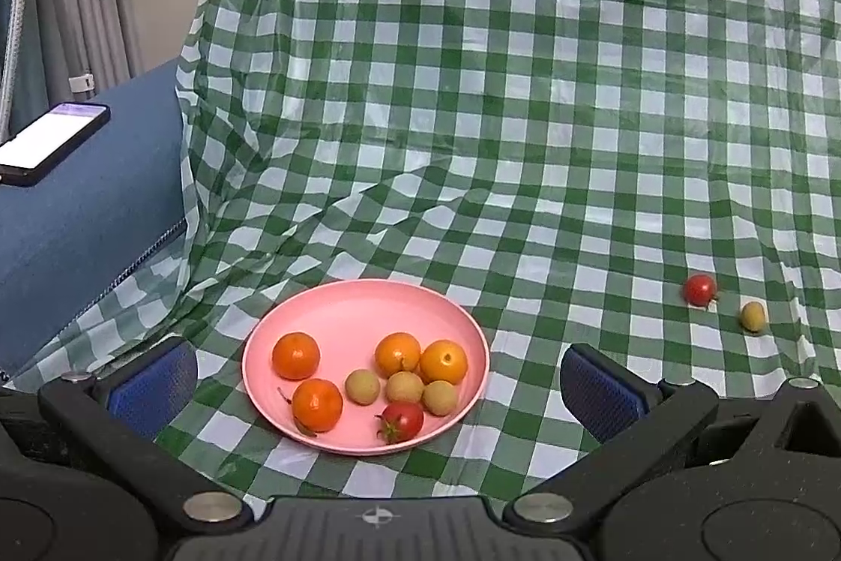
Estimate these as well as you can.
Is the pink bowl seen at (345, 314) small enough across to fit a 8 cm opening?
No
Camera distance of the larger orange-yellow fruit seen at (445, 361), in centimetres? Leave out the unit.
41.7
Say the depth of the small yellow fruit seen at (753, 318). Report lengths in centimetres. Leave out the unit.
44.3
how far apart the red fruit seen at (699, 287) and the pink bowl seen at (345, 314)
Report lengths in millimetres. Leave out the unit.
346
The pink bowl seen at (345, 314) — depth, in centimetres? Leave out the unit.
50.2
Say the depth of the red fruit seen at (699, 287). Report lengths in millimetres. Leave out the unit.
483
